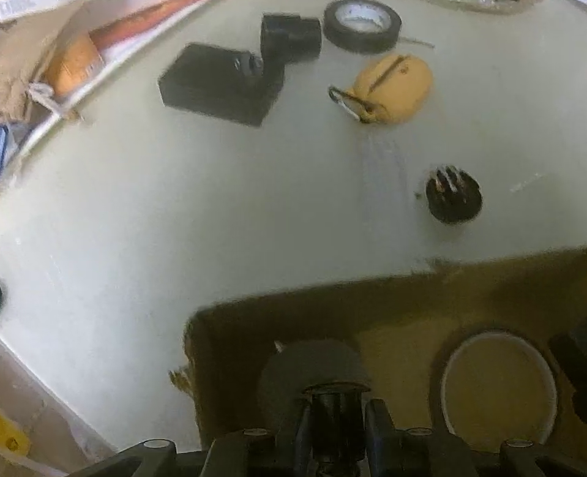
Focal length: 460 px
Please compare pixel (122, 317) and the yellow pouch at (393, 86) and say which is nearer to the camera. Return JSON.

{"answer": "pixel (122, 317)"}

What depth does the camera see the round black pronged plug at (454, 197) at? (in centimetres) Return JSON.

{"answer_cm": 29.6}

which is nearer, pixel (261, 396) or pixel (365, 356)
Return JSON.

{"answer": "pixel (261, 396)"}

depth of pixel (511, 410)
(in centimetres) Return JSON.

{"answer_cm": 23.7}

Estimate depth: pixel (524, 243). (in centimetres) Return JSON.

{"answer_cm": 30.5}

